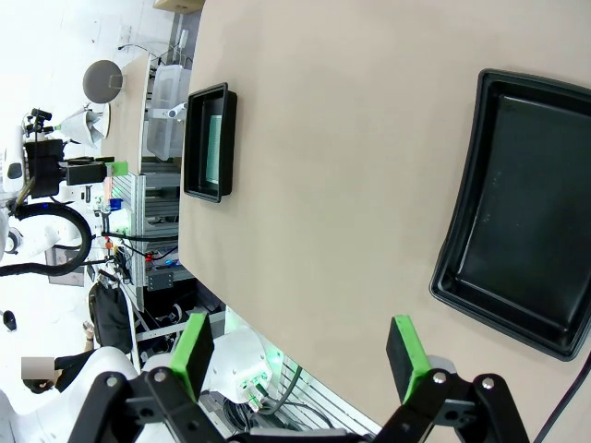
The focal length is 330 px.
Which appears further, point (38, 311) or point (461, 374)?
point (38, 311)

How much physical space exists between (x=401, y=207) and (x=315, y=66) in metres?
0.204

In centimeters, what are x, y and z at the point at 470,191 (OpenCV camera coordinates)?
(13.5, -3.0, 22.9)

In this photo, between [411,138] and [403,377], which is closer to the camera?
[403,377]

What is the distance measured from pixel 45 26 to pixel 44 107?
779mm

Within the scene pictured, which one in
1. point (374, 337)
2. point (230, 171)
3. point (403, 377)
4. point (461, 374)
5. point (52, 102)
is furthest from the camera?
point (52, 102)

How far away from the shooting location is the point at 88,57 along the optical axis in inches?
89.19

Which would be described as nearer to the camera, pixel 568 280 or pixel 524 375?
pixel 568 280

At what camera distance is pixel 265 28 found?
1.419 feet

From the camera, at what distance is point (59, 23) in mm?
1961

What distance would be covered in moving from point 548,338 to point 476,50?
0.799ft

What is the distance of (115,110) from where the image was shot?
1.720 metres

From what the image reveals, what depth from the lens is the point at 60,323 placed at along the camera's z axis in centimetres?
241.2

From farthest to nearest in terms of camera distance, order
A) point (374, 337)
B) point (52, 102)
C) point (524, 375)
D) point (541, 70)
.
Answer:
1. point (52, 102)
2. point (374, 337)
3. point (524, 375)
4. point (541, 70)

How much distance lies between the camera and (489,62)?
0.221 m

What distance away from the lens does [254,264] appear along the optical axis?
0.501 m

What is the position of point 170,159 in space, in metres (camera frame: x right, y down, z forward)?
(-0.745, -0.426, 1.847)

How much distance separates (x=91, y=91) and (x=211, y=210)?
1461mm

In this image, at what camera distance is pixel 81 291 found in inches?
98.83

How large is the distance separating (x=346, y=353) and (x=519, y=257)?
0.232 meters

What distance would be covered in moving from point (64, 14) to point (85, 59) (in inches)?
21.26

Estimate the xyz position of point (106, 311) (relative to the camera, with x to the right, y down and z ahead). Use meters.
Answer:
(-1.035, 0.446, 1.572)

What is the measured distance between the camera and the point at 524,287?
221mm
